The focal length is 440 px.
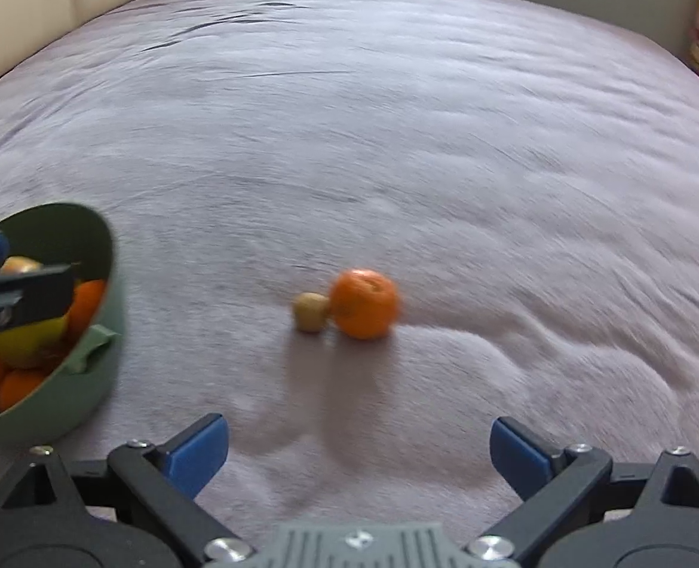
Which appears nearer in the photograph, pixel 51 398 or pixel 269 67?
pixel 51 398

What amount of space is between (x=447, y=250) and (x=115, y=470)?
315 millimetres

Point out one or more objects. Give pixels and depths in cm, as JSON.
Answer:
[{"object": "kiwi", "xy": [310, 312], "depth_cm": 30.2}, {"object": "green bowl", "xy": [63, 390], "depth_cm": 21.0}]

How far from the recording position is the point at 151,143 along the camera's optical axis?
0.498 m

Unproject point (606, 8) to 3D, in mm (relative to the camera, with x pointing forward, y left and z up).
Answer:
(1627, -1247, 1393)

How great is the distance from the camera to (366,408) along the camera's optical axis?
0.267m

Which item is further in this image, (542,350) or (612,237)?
(612,237)

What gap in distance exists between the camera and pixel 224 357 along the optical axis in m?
0.293

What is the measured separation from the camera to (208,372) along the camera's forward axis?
0.285 meters

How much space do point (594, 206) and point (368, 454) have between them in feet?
1.108

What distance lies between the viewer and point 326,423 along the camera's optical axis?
261 mm

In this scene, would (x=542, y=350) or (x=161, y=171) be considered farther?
(x=161, y=171)

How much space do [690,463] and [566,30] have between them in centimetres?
123.3

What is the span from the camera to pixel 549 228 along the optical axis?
0.379m

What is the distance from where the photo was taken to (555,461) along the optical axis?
8.8 centimetres

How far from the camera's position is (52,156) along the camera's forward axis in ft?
1.638

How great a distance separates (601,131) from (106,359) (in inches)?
25.07

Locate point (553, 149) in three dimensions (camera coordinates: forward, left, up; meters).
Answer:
(0.480, -0.242, 0.164)
